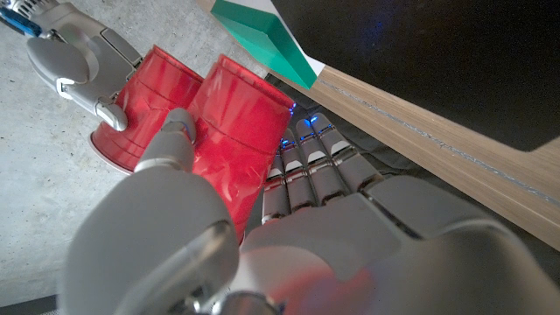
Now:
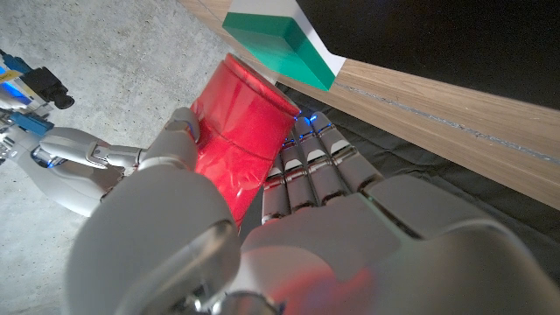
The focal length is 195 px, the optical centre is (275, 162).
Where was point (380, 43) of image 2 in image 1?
[345, 55]
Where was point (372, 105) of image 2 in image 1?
[355, 107]
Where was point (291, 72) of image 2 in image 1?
[277, 67]
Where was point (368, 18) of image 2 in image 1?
[333, 32]
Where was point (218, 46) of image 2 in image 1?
[210, 29]
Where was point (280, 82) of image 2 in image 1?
[271, 74]
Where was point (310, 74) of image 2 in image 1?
[293, 72]
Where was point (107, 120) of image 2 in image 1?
hidden
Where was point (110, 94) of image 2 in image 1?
hidden
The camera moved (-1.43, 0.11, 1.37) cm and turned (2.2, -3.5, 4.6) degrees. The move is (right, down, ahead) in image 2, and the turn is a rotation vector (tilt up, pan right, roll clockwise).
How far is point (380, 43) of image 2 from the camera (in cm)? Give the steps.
In image 1: (345, 55)
Lens distortion: small, but non-square pixels can throw off triangulation
Depth by eye ≈ 12.3 cm
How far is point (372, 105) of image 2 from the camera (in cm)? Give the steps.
In image 1: (355, 107)
Lens distortion: small
Without the rotation = (355, 107) rotated by (-2.2, 3.5, -4.6) degrees = (364, 107)
Parallax in x = 364 − 372 = -8 px, too small to triangulate
Depth by eye ≈ 50.9 cm
